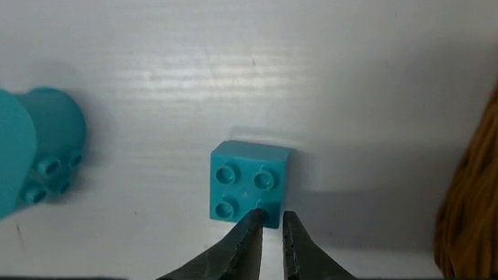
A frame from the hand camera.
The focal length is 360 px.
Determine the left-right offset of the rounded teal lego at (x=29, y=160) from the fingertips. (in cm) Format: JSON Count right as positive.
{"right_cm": -9.9}
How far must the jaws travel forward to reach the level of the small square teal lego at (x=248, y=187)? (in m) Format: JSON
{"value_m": 0.013}
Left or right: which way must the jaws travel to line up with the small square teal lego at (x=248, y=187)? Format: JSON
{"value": "left"}
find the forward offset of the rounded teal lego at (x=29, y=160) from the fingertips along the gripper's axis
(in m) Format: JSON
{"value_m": 0.016}
